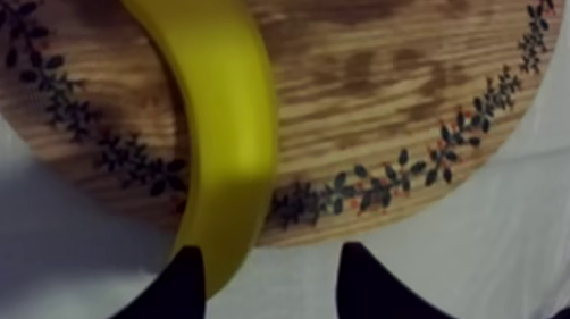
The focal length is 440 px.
(1) What depth does the camera see the surface at (489, 218) at in millimetres? Roughly is fine.
Solution: 260 millimeters
(2) What depth does the camera see the yellow banana at (224, 109) at in millimetres? Roughly is fine.
Solution: 152 millimeters
(3) What depth does the camera see the surface at (87, 276) at in millimetres? Roughly is fine.
Solution: 195 millimeters
(4) What depth does the camera see the surface at (150, 262) at in millimetres? Roughly is fine.
Solution: 203 millimeters
